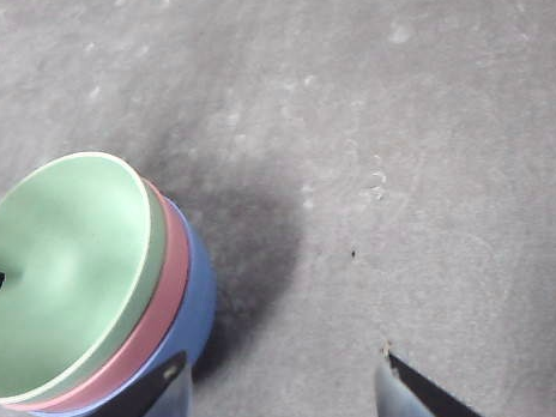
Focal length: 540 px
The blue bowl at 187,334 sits 0.169 m from the gripper's fingertips.
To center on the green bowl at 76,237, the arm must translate left.
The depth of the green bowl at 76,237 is 0.355 m.
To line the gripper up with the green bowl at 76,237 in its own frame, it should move 0.135 m to the left and 0.042 m down.
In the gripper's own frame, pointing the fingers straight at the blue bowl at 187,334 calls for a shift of 0.052 m to the left and 0.071 m down.
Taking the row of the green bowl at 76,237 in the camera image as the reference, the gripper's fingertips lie below it.
